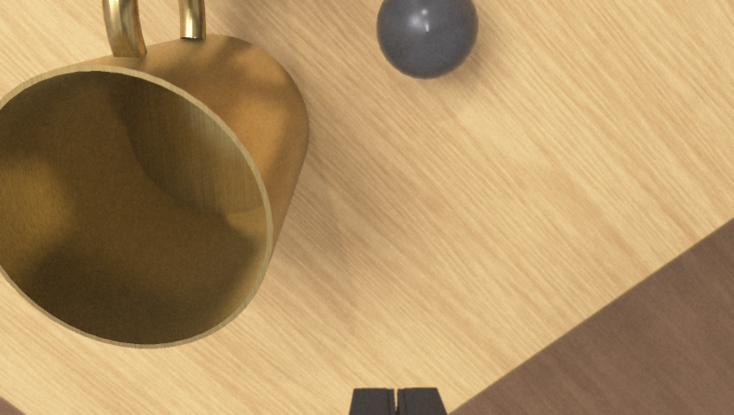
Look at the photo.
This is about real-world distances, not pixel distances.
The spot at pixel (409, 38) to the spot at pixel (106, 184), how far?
roughly 139 mm
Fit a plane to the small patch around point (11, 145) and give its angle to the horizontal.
roughly 88 degrees
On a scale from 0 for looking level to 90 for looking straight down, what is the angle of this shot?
roughly 67 degrees
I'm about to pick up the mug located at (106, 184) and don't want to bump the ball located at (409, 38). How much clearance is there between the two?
roughly 41 mm
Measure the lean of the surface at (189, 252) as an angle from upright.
roughly 3 degrees
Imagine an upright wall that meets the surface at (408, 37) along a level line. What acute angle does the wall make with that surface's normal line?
roughly 23 degrees
